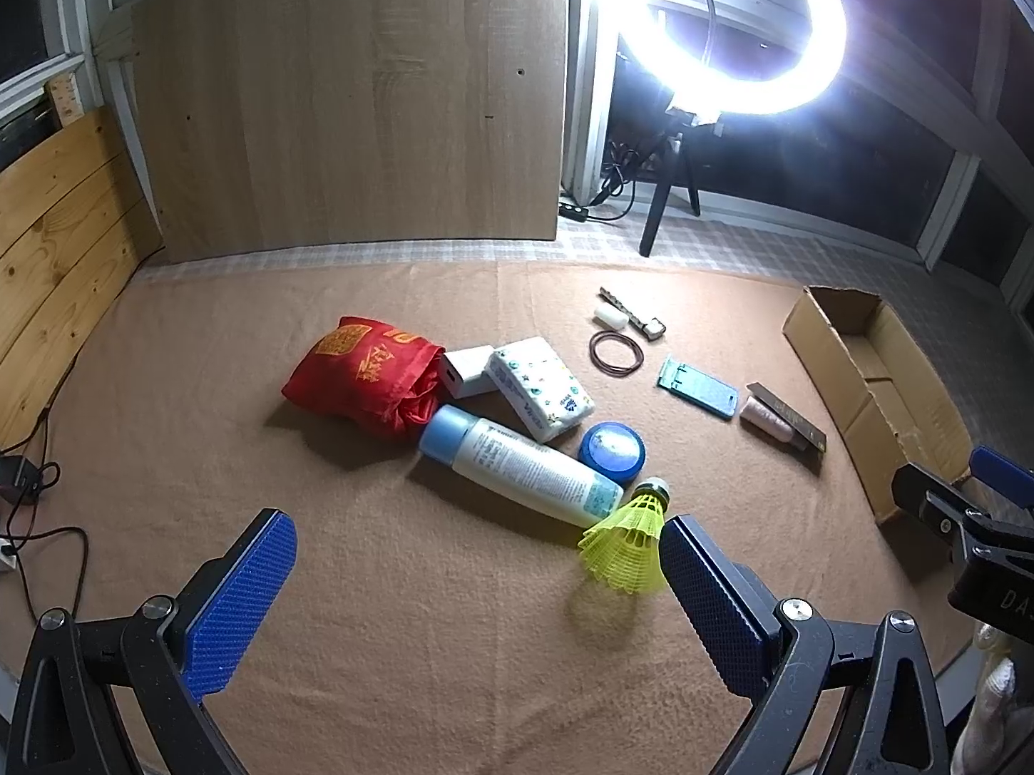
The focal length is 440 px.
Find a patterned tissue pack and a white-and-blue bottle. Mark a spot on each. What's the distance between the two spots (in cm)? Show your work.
Patterned tissue pack: at (541, 387), depth ≈ 31.3 cm
White-and-blue bottle: at (520, 465), depth ≈ 28.8 cm
Gap across the image ≈ 5.5 cm
Depth gap = 31.3 - 28.8 = 2.5 cm
Straight-line distance = √(gap across the image² + depth gap²) = √(5.5² + 2.5²) = 6.0 cm
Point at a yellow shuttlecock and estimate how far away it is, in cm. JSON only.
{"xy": [627, 533], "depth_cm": 24.5}
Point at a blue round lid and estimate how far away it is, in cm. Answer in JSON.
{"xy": [612, 451], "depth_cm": 31.0}
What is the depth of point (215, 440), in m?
0.33
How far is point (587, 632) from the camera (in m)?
0.24
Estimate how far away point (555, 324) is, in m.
0.42
